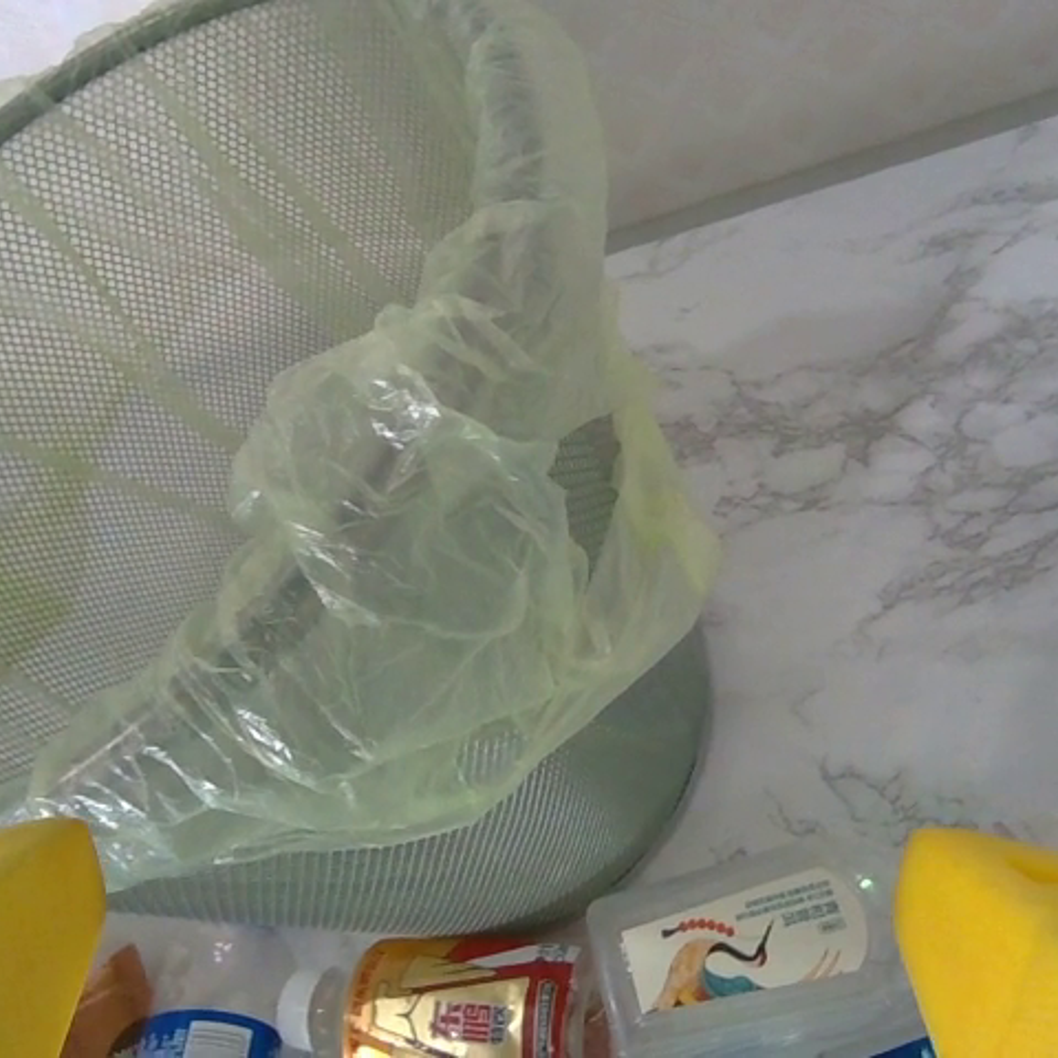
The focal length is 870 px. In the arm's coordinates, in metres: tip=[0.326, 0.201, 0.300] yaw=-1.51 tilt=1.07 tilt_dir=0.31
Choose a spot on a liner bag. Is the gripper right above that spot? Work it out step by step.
Liner bag: at (430, 554)
Going straight down, the gripper lands at: (804, 1024)
Error right in the image: about -0.015 m
Error up in the image: about 0.049 m
Image right, in the arm's axes = (cos(yaw), sin(yaw)) = (cos(-1.51), sin(-1.51)) = (0.061, -0.998)
Image up, in the arm's axes = (-sin(yaw), cos(yaw)) = (0.998, 0.061)
Move = error right * image right + error up * image up = -0.015 * (0.061, -0.998) + 0.049 * (0.998, 0.061) = (0.048, 0.018) m
Target = tip + move = (0.326, 0.201) + (0.048, 0.018) = (0.374, 0.219) m
Distance to move = sqrt(0.048^2 + 0.018^2) = 0.051 m
Lined up (within 0.02 m)? 0.051 >= 0.02, so no
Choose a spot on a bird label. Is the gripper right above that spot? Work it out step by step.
Bird label: at (737, 955)
Going straight down, the gripper lands at: (804, 1024)
Error right in the image: about -0.016 m
Error up in the image: about 0.020 m
Image right, in the arm's axes = (cos(yaw), sin(yaw)) = (cos(-1.51), sin(-1.51)) = (0.061, -0.998)
Image up, in the arm's axes = (-sin(yaw), cos(yaw)) = (0.998, 0.061)
Move = error right * image right + error up * image up = -0.016 * (0.061, -0.998) + 0.020 * (0.998, 0.061) = (0.019, 0.017) m
Target = tip + move = (0.326, 0.201) + (0.019, 0.017) = (0.345, 0.218) m
Distance to move = sqrt(0.019^2 + 0.017^2) = 0.025 m
Lined up (within 0.02 m)? 0.025 >= 0.02, so no
